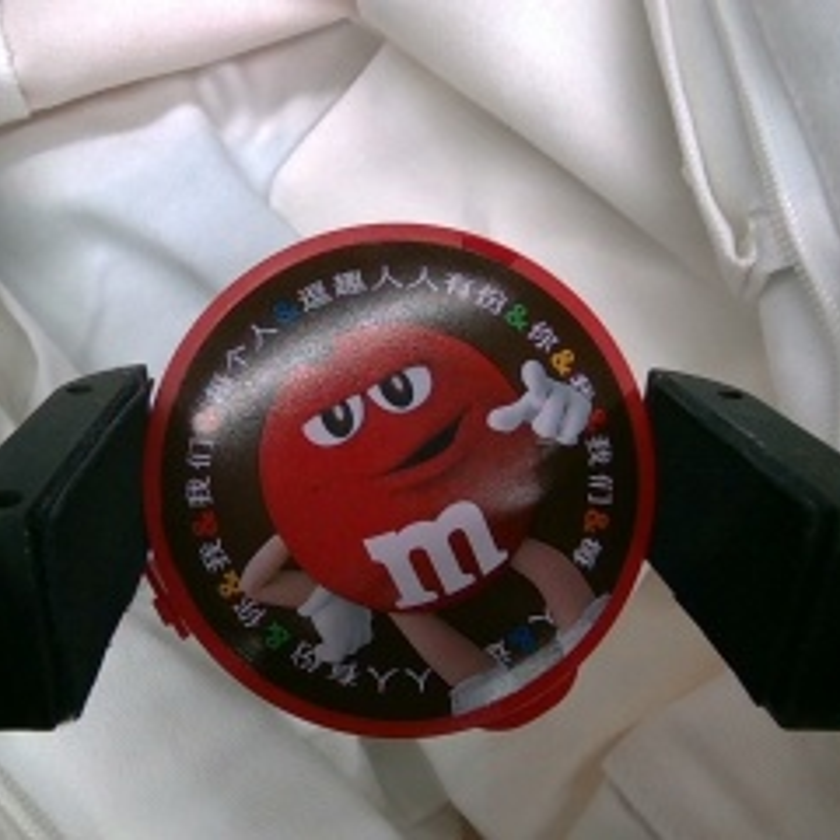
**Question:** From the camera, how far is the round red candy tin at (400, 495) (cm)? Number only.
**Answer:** 8.6

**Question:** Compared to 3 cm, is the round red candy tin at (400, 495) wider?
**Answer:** Yes.

